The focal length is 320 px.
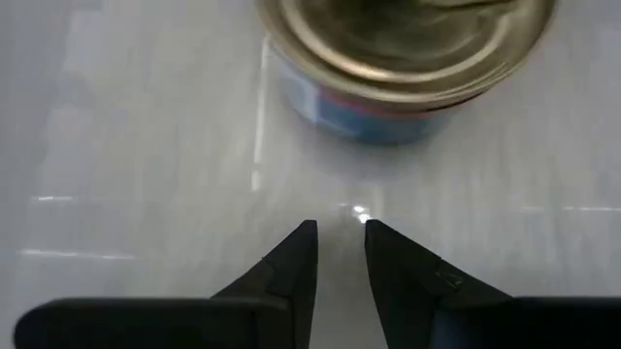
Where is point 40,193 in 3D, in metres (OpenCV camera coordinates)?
(-0.104, 0.006, 0.118)

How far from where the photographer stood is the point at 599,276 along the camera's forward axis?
110 millimetres

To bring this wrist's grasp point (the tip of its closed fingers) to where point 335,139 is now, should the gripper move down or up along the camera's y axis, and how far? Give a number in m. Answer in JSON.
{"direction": "up", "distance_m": 0.034}

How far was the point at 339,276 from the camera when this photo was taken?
0.112 meters

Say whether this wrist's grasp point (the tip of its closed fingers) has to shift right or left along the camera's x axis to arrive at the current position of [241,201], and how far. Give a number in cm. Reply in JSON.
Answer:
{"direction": "left", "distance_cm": 3.7}

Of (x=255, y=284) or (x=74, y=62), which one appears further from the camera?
(x=74, y=62)

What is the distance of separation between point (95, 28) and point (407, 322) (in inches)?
6.44

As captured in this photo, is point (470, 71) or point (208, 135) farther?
point (208, 135)

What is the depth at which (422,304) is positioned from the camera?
0.206ft

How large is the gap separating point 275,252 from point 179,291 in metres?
0.051

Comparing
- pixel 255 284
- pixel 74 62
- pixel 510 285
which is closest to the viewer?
pixel 255 284

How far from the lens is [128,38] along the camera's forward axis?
5.23 inches

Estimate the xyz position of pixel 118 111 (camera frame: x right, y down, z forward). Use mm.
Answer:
(-78, -27, 125)

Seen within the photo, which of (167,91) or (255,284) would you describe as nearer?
(255,284)

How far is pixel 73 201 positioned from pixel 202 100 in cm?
6.1

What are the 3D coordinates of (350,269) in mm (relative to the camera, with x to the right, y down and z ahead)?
(13, 33, 113)

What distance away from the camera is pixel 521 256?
11.2 cm

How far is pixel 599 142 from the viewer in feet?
0.392

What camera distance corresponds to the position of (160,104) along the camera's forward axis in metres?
0.125

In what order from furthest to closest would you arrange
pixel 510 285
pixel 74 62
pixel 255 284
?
1. pixel 74 62
2. pixel 510 285
3. pixel 255 284

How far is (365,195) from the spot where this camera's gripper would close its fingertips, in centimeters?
1.8

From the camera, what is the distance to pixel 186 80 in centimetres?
12.8

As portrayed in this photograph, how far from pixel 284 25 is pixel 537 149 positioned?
105 mm

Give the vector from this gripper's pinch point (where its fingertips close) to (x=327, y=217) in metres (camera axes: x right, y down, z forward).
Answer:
(-0.005, -0.005, 0.007)

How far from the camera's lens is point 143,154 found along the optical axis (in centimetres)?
12.1

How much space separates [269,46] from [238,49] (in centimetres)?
1.3

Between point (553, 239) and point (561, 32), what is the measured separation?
8.7 centimetres
